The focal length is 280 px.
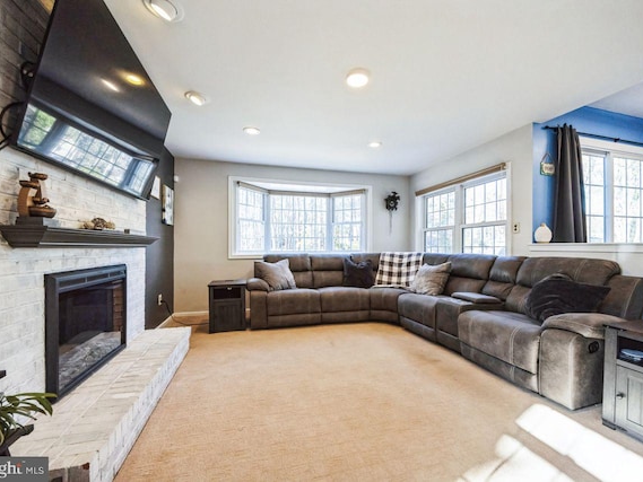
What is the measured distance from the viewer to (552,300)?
6.91ft

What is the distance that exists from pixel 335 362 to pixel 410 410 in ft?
2.90

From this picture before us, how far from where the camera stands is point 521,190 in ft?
10.1

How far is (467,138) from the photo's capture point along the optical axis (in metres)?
3.44

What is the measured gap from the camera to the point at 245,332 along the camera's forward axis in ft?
11.6

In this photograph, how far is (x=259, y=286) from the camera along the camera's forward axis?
3.68 metres

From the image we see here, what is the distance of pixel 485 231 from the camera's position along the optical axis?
12.2 ft

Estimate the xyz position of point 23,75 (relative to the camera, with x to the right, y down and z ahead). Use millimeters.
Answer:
(-1384, -772, 1363)

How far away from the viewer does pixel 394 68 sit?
2064 mm

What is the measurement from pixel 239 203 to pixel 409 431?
3.96 meters

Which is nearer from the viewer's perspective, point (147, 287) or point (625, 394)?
point (625, 394)

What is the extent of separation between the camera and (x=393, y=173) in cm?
518

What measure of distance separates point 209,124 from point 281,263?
202 cm

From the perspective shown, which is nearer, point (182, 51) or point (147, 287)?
point (182, 51)

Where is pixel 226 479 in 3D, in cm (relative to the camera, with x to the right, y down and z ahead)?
(-42, 107, 128)

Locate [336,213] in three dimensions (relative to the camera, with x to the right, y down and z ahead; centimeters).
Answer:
(29, -51, 530)

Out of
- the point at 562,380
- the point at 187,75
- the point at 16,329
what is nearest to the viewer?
the point at 16,329

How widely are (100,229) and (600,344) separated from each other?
11.0 ft

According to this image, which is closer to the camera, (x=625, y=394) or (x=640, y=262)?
(x=625, y=394)

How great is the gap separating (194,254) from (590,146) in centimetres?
527

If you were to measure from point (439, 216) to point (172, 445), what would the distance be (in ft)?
14.7

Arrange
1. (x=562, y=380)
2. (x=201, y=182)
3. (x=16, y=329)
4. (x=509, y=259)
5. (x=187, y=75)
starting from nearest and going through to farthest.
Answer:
(x=16, y=329)
(x=562, y=380)
(x=187, y=75)
(x=509, y=259)
(x=201, y=182)

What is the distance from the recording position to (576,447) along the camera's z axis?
140cm
